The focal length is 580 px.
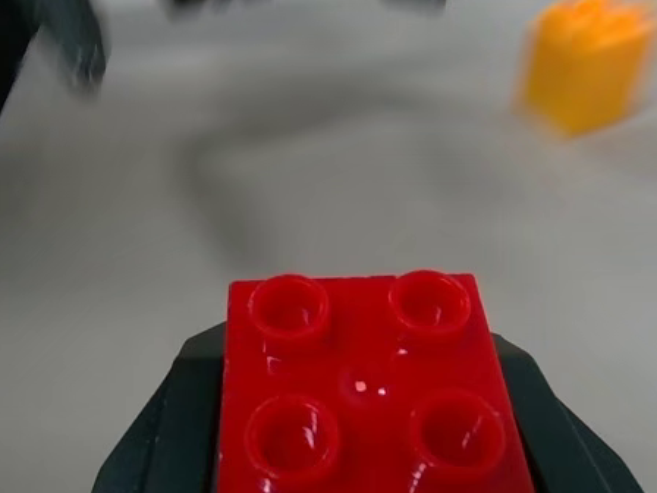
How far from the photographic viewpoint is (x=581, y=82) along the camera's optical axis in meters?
0.21

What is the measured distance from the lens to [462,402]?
61mm

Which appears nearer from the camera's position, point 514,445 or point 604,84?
point 514,445

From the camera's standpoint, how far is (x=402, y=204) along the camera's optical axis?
200 mm

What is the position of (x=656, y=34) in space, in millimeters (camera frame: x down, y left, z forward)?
(-72, -111, 210)

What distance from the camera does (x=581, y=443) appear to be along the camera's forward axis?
0.219ft

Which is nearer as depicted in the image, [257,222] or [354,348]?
[354,348]

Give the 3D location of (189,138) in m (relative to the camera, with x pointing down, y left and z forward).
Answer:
(-0.043, 0.056, 0.232)

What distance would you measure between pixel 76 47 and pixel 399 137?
12.8 cm

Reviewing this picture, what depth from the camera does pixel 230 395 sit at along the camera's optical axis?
6.5 cm

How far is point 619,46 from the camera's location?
20.7cm

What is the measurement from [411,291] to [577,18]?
0.18 meters

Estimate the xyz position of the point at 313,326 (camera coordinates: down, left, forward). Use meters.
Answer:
(0.009, 0.002, 0.067)

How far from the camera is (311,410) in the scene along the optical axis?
0.06 m

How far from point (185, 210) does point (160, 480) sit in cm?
15.1

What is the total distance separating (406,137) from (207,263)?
94 millimetres

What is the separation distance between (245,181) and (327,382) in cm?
15.5

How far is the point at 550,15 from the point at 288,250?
0.422ft

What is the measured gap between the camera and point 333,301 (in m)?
0.07

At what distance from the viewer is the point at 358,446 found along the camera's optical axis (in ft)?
0.20

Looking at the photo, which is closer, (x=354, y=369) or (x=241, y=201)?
(x=354, y=369)
